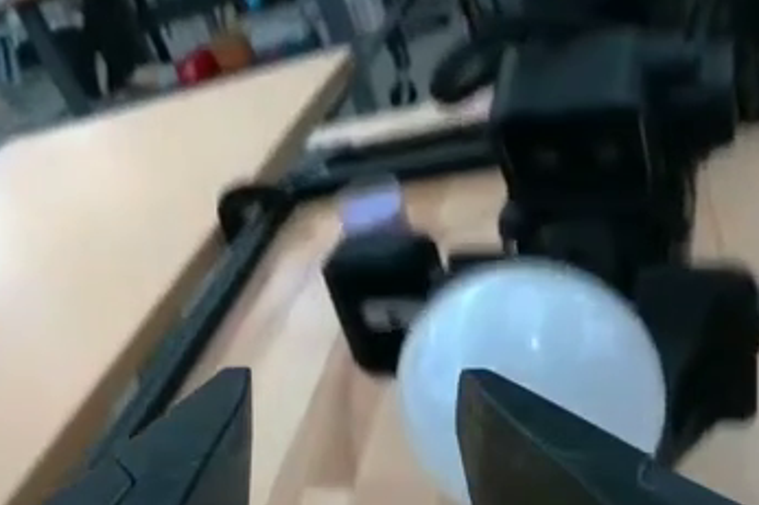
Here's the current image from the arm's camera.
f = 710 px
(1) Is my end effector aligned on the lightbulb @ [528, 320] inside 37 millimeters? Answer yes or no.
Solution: No.
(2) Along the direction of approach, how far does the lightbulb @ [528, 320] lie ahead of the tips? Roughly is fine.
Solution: 0.06 meters.
